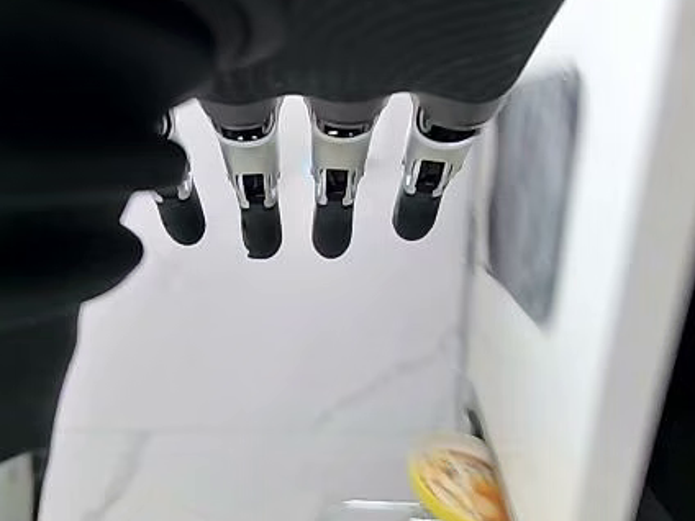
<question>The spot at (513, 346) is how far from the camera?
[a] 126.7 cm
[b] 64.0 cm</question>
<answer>[b] 64.0 cm</answer>
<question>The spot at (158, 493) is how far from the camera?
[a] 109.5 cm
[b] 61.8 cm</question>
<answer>[a] 109.5 cm</answer>
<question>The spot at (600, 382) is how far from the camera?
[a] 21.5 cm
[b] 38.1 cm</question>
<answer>[b] 38.1 cm</answer>
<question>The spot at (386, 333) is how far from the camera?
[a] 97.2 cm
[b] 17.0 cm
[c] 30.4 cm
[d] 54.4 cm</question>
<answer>[a] 97.2 cm</answer>
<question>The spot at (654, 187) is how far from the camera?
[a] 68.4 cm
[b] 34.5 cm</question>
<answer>[b] 34.5 cm</answer>
